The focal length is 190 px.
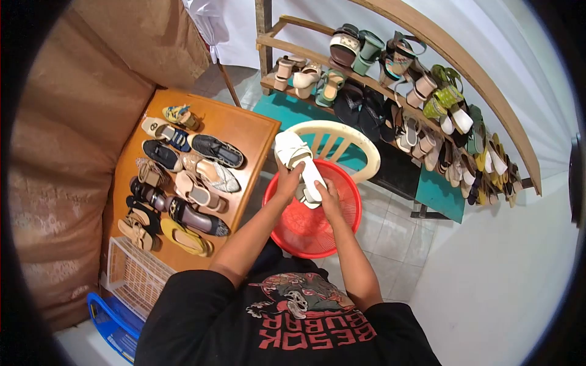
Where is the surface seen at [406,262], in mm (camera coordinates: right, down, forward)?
(1031, 774, 1451)

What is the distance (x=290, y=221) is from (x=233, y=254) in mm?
640

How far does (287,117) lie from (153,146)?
2.131 ft

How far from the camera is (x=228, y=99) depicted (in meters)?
1.50

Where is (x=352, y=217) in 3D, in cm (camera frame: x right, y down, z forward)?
(27.5, 18.5, 90.0)

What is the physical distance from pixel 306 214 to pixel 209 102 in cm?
75.6

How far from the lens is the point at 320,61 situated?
1.634ft

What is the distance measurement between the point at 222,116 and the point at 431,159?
95.4 cm

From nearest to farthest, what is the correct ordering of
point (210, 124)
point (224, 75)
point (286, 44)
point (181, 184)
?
1. point (286, 44)
2. point (181, 184)
3. point (210, 124)
4. point (224, 75)

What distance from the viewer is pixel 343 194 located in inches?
40.17

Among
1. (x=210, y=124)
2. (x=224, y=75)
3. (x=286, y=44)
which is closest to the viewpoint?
(x=286, y=44)

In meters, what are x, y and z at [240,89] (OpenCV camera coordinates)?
(-0.539, -0.864, 1.564)

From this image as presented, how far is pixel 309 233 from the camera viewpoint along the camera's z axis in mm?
1000

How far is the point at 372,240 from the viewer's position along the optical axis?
1.46 m

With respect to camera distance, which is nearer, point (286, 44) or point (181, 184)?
point (286, 44)

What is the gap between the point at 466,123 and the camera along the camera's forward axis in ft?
1.30

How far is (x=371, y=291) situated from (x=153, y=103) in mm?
1218

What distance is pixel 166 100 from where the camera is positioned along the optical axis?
72.2 cm

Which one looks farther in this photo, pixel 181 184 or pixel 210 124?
pixel 210 124

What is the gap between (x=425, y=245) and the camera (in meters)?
1.48

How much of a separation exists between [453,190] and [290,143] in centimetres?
118.1

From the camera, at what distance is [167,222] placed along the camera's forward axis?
22.76 inches
